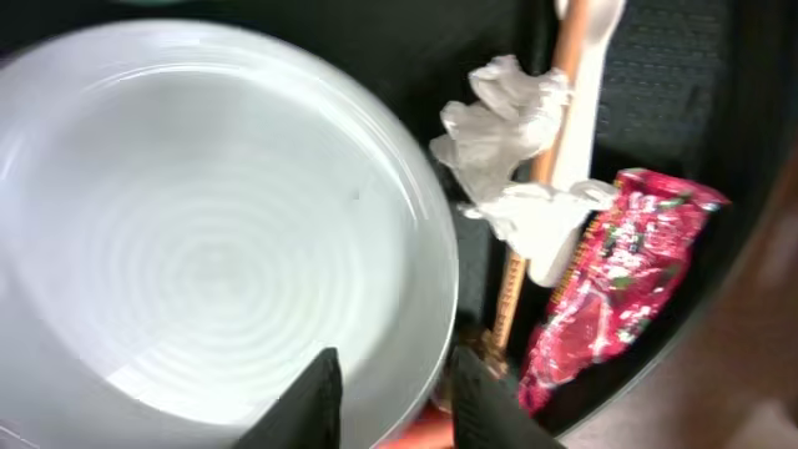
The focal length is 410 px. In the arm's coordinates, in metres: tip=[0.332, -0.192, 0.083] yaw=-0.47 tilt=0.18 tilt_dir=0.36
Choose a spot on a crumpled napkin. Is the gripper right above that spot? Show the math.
Crumpled napkin: pixel (505, 119)
Spot straight below the gripper: (376, 250)
Error right in the picture ≈ 0.047 m
Error up in the picture ≈ 0.053 m
Picture right, in the arm's axes = (cos(yaw), sin(yaw)) = (cos(-0.47), sin(-0.47)) = (0.892, -0.453)
Picture up, in the arm's axes = (-sin(yaw), cos(yaw)) = (0.453, 0.892)
Move = error right × picture right + error up × picture up = 0.047 × (0.892, -0.453) + 0.053 × (0.453, 0.892) = (0.066, 0.026) m
Goal = tip + move = (0.332, -0.192) + (0.066, 0.026) = (0.398, -0.166) m
Distance to move = √(0.066² + 0.026²) = 0.071 m
Lined up (within 0.02 m)? 0.071 ≥ 0.02, so no
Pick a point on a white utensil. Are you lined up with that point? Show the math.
White utensil: pixel (581, 112)
Spot straight below the gripper: (376, 250)
Error right in the picture ≈ 0.080 m
Error up in the picture ≈ 0.055 m
Picture right, in the arm's axes = (cos(yaw), sin(yaw)) = (cos(-0.47), sin(-0.47)) = (0.892, -0.453)
Picture up, in the arm's axes = (-sin(yaw), cos(yaw)) = (0.453, 0.892)
Move = error right × picture right + error up × picture up = 0.080 × (0.892, -0.453) + 0.055 × (0.453, 0.892) = (0.096, 0.013) m
Goal = tip + move = (0.332, -0.192) + (0.096, 0.013) = (0.428, -0.179) m
Distance to move = √(0.096² + 0.013²) = 0.097 m
Lined up (within 0.02 m)? 0.097 ≥ 0.02, so no
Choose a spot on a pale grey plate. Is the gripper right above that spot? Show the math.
Pale grey plate: pixel (212, 250)
Spot straight below the gripper: (376, 250)
Error right in the picture ≈ -0.065 m
Error up in the picture ≈ 0.002 m
Picture right, in the arm's axes = (cos(yaw), sin(yaw)) = (cos(-0.47), sin(-0.47)) = (0.892, -0.453)
Picture up, in the arm's axes = (-sin(yaw), cos(yaw)) = (0.453, 0.892)
Move = error right × picture right + error up × picture up = -0.065 × (0.892, -0.453) + 0.002 × (0.453, 0.892) = (-0.057, 0.031) m
Goal = tip + move = (0.332, -0.192) + (-0.057, 0.031) = (0.275, -0.161) m
Distance to move = √((-0.057)² + 0.031²) = 0.065 m
Lined up (within 0.02 m)? 0.065 ≥ 0.02, so no
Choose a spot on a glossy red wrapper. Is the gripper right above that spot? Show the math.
Glossy red wrapper: pixel (611, 287)
Spot straight below the gripper: (376, 250)
Error right in the picture ≈ 0.110 m
Error up in the picture ≈ -0.024 m
Picture right, in the arm's axes = (cos(yaw), sin(yaw)) = (cos(-0.47), sin(-0.47)) = (0.892, -0.453)
Picture up, in the arm's axes = (-sin(yaw), cos(yaw)) = (0.453, 0.892)
Move = error right × picture right + error up × picture up = 0.110 × (0.892, -0.453) + (-0.024) × (0.453, 0.892) = (0.087, -0.071) m
Goal = tip + move = (0.332, -0.192) + (0.087, -0.071) = (0.419, -0.263) m
Distance to move = √(0.087² + (-0.071)²) = 0.112 m
Lined up (within 0.02 m)? 0.112 ≥ 0.02, so no
